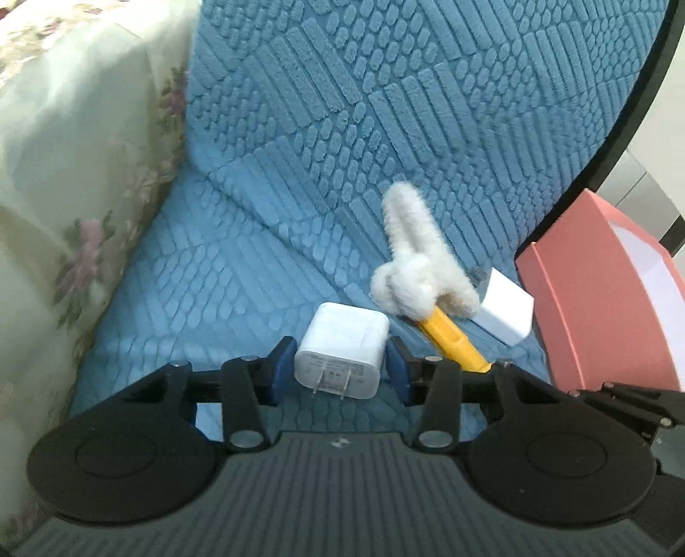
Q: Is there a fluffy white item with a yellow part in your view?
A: Yes, there is a fluffy white item with a yellow part.
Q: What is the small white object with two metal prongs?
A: It is a plug-in power adapter.
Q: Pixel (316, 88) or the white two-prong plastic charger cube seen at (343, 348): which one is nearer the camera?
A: the white two-prong plastic charger cube seen at (343, 348)
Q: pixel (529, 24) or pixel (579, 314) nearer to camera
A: pixel (529, 24)
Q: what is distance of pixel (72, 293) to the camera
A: roughly 0.137 metres
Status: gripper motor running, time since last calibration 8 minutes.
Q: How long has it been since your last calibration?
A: 8 minutes
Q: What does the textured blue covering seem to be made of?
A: Quilted fabric
